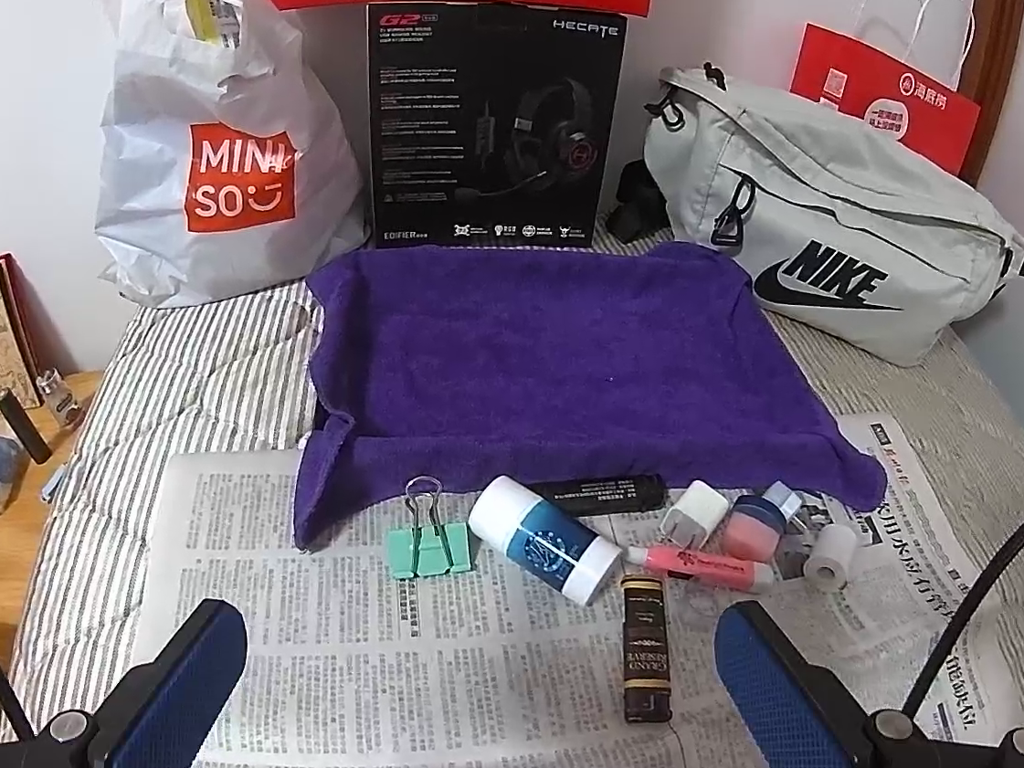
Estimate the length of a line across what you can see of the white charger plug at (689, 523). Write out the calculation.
Physical size: about 3.9 cm
Edges: (673, 545), (715, 489)
Size in the image = sqrt((715 - 673)^2 + (545 - 489)^2) = 70 px
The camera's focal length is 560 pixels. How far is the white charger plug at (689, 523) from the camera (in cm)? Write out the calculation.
Depth = focal length * physical size / size in the image = 560 * 3.9 / 70 = 31.2 cm
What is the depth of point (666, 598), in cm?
28.4
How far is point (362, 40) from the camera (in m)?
0.395
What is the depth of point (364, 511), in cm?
31.1
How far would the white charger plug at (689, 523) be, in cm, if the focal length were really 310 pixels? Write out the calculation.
Depth = focal length * physical size / size in the image = 310 * 3.9 / 70 = 17.3 cm
